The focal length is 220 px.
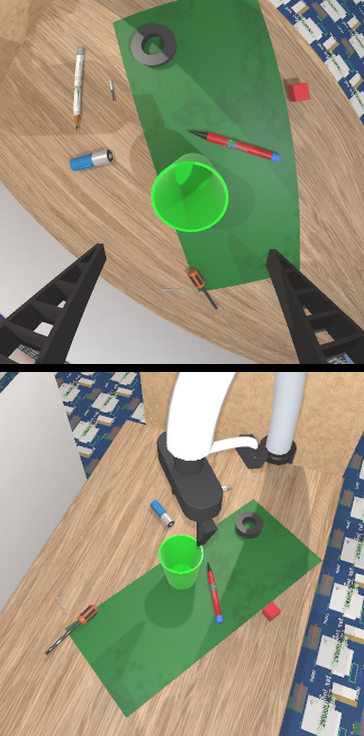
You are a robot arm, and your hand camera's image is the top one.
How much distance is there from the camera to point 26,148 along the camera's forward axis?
1.130 feet

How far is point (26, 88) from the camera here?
305 millimetres

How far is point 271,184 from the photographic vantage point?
32.8 cm

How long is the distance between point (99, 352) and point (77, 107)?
58.8 centimetres

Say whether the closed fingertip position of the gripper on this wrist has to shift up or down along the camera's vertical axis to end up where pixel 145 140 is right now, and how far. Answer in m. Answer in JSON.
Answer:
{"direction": "up", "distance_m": 0.109}

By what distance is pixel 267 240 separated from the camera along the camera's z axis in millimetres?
363

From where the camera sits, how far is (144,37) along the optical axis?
253 mm

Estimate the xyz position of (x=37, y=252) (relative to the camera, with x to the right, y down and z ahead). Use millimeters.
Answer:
(-423, 204, 538)

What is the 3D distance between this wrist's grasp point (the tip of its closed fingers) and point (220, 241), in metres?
0.25

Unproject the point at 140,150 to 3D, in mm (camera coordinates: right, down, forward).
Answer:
(-62, -47, 328)

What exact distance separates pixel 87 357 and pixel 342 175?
701mm

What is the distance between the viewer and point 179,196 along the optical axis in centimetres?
31.4

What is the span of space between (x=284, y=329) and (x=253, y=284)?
0.770 ft

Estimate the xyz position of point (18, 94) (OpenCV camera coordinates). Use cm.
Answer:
(-29.8, -15.8, 30.9)

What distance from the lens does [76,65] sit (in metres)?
0.28

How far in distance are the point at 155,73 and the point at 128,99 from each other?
5.3cm

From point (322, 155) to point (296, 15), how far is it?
840 mm

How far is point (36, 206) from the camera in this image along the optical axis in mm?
386

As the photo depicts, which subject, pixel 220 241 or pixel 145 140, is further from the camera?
pixel 220 241

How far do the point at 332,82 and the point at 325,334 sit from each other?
2.266 ft

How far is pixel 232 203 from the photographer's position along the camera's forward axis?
34.4 cm
